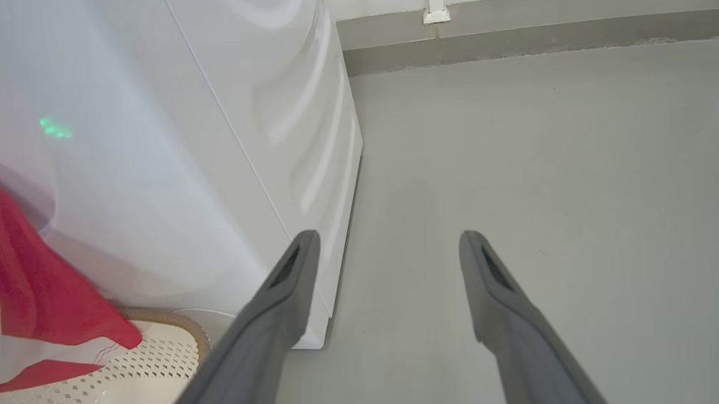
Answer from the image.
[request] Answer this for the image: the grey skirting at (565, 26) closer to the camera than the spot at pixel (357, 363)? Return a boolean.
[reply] False
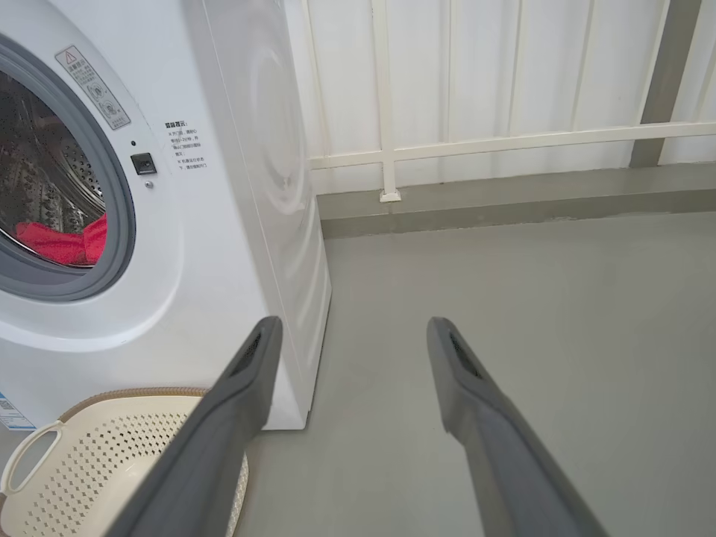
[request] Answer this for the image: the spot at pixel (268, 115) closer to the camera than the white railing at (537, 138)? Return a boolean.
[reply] True
